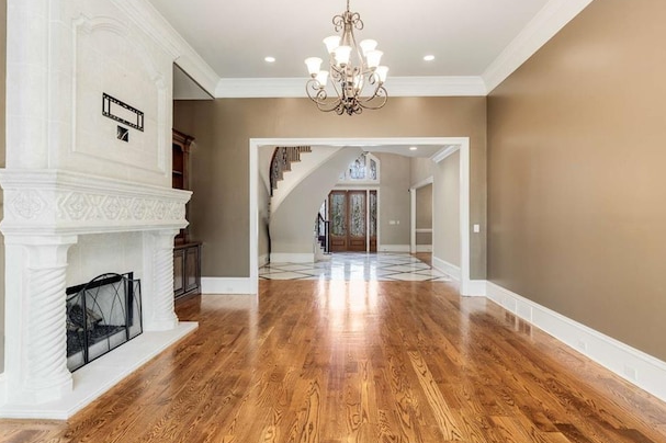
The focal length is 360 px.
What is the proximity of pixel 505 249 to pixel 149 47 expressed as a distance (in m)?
4.77

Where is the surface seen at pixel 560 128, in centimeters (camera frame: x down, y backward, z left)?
(-90, -348, -219)

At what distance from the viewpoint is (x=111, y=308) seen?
3.40 metres

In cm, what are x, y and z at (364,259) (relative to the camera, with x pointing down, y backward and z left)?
(112, -1080, -94)

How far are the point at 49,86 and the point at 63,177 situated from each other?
64cm

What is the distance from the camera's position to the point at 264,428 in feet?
6.78

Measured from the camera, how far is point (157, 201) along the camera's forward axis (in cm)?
349

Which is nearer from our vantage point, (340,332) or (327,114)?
(340,332)

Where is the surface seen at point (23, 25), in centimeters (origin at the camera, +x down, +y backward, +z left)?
(-121, -228, 192)

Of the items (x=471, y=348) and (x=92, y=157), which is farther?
(x=471, y=348)

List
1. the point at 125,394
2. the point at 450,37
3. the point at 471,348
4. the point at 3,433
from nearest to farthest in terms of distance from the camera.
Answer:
1. the point at 3,433
2. the point at 125,394
3. the point at 471,348
4. the point at 450,37

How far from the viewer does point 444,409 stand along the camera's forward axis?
7.38 ft

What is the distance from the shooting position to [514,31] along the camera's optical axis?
4.00 meters

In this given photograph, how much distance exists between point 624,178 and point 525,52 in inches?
86.9

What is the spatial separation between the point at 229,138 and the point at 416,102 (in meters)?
2.92

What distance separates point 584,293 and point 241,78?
5.04 meters

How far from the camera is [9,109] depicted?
2270 mm

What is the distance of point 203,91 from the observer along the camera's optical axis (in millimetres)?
5248

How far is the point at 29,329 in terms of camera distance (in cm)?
227

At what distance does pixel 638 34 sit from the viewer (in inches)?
99.2

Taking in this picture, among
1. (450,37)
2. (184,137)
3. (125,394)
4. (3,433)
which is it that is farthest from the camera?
(184,137)

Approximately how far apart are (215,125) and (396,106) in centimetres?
281

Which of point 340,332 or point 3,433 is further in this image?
point 340,332
